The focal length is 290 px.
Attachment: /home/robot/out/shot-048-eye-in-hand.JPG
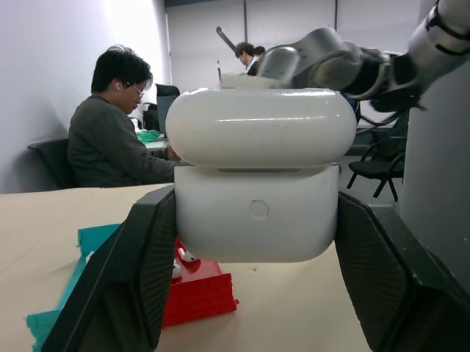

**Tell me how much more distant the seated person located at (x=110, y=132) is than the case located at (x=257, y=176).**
33.5 in.

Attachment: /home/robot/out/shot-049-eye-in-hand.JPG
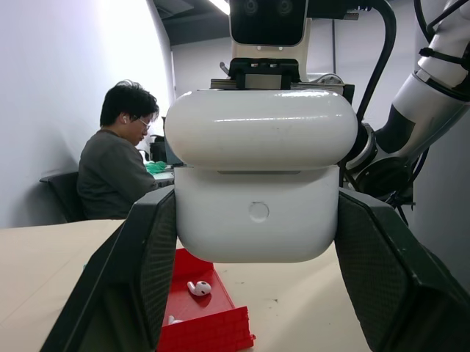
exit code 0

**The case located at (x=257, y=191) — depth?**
3.4 in.

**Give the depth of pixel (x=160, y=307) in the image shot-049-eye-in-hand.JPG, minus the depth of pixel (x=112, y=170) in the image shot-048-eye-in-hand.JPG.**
-35.1 in.

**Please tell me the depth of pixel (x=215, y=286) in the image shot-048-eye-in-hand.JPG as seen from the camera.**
8.2 in.

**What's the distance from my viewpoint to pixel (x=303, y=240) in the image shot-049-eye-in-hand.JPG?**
3.4 in.

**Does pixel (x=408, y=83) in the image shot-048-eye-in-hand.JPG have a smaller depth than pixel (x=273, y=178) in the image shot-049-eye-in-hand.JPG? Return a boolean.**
False

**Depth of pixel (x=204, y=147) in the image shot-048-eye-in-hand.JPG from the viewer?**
3.1 in.

